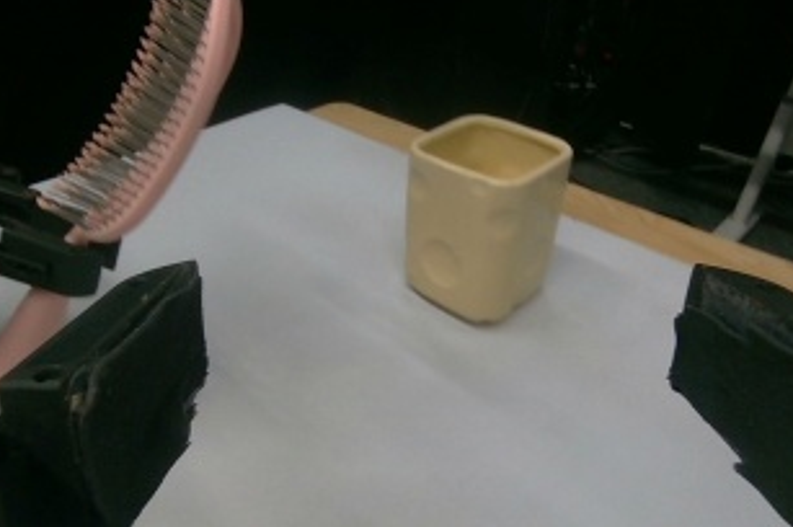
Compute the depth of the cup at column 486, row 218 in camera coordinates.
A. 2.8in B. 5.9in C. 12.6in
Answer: C. 12.6in
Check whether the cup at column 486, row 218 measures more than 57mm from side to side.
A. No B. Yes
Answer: B. Yes
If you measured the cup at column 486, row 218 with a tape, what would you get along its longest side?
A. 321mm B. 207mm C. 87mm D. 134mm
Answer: D. 134mm
